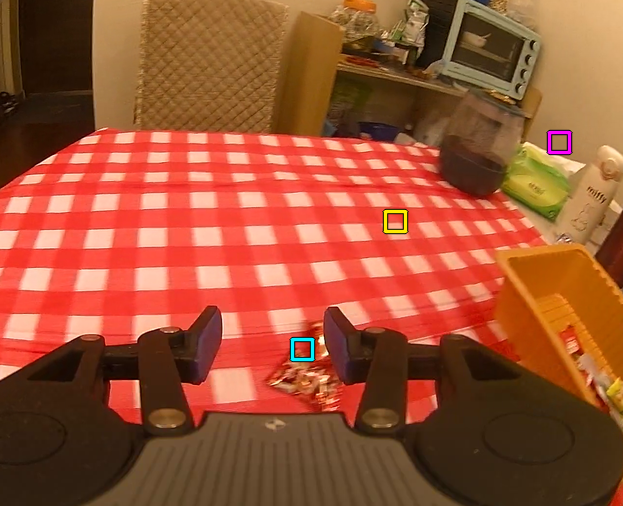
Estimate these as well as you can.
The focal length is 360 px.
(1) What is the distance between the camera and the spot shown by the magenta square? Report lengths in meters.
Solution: That's 1.092 m.
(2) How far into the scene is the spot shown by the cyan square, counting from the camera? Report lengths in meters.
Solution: Looks like 0.275 m.
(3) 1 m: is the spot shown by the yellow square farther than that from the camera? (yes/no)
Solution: no
